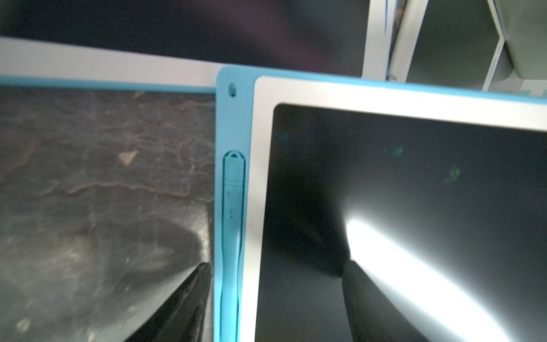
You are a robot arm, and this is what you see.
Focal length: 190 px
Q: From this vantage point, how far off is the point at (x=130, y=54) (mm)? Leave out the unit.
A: 66
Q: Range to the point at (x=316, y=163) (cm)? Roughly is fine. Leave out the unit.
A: 9
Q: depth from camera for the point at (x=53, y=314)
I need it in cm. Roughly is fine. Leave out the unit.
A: 7
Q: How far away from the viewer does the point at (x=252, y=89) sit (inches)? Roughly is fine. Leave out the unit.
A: 3
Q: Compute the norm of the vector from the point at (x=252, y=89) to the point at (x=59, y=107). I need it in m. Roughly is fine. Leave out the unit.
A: 0.06
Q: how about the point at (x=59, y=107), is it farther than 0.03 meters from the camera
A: Yes.
